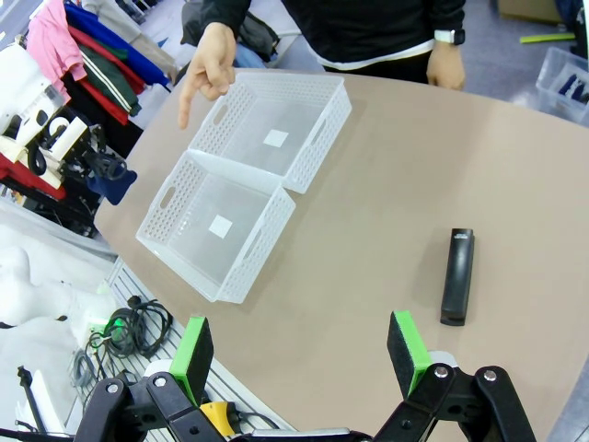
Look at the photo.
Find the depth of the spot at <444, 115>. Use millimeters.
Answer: Approx. 491 millimeters.
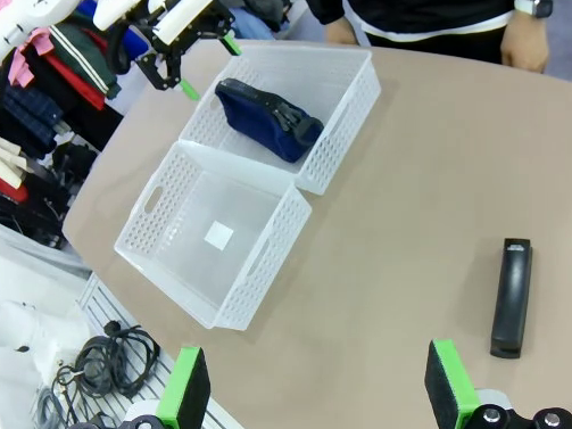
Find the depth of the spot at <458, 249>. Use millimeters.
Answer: Approx. 434 millimeters.
